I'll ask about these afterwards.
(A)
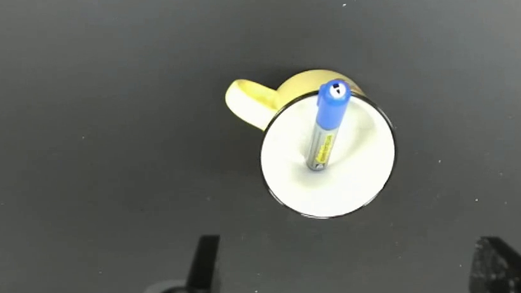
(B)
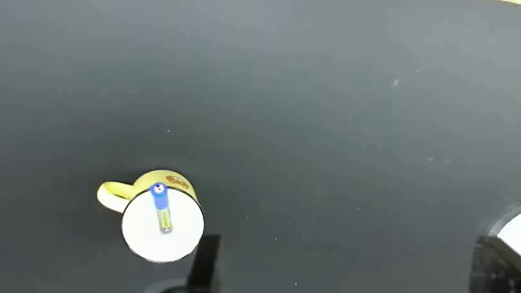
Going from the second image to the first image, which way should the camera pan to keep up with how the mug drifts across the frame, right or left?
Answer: right
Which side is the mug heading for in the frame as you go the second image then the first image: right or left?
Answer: right
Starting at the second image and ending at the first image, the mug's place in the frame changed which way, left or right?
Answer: right
